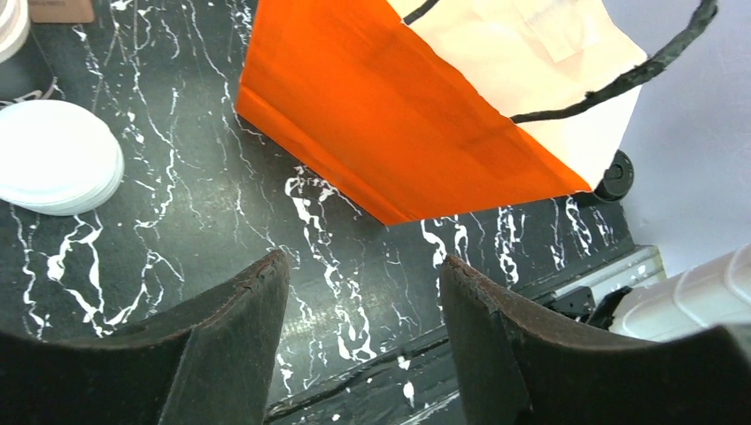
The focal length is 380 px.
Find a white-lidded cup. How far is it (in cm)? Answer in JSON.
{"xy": [61, 152], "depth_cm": 29.4}
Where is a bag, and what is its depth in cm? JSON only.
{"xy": [384, 97], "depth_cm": 24.4}
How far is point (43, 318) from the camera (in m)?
0.311
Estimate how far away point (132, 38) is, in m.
0.363
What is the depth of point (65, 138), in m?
0.297
